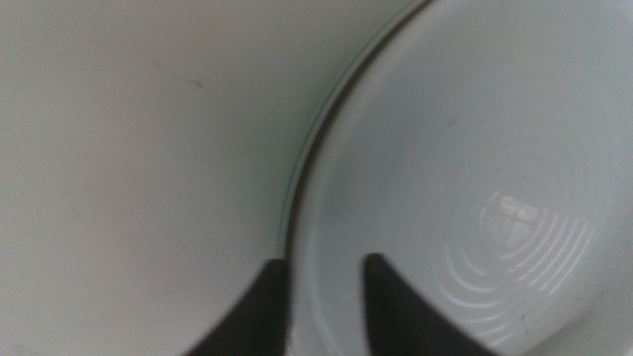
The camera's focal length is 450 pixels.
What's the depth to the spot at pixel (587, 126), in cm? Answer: 17.7 cm
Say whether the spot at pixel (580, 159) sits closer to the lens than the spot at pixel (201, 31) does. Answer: No
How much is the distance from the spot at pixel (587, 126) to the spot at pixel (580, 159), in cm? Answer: 1.4 cm
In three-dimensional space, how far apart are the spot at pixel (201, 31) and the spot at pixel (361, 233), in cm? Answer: 8.5 cm
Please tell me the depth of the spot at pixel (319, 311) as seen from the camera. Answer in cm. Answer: 16.3 cm
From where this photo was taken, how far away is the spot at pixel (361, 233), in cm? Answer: 16.1 cm
